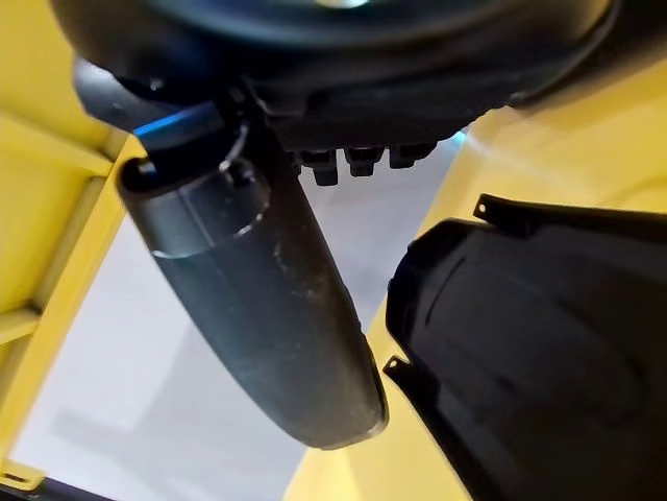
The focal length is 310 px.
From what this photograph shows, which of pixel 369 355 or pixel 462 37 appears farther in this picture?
pixel 369 355

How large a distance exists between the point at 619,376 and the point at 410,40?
162 mm

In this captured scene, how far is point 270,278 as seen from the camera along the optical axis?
61mm

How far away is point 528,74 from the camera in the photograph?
51mm

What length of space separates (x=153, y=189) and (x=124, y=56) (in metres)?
0.020

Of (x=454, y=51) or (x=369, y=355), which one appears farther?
(x=369, y=355)

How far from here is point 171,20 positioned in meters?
0.042

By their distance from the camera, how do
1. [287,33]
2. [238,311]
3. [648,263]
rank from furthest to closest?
[648,263] → [238,311] → [287,33]

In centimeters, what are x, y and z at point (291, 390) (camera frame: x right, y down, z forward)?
(-1.0, 3.2, 7.6)

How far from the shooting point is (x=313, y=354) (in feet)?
0.238

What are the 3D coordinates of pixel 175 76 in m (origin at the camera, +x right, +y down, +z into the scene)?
(-0.023, -0.027, 0.048)

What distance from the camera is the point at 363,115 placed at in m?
0.061

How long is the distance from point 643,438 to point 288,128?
0.540ft

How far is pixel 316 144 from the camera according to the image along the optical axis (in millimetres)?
76

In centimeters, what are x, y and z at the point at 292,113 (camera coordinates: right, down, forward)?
(-0.7, -2.6, 5.6)

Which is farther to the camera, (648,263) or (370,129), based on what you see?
(648,263)

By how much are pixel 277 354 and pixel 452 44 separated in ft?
0.212

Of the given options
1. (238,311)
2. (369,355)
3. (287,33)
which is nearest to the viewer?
(287,33)

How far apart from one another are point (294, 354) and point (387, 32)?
0.061 m

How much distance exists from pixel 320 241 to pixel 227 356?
0.033 m

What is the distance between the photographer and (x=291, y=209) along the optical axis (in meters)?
0.061

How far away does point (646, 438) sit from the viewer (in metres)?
0.113

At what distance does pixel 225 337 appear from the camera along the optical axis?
0.221 ft
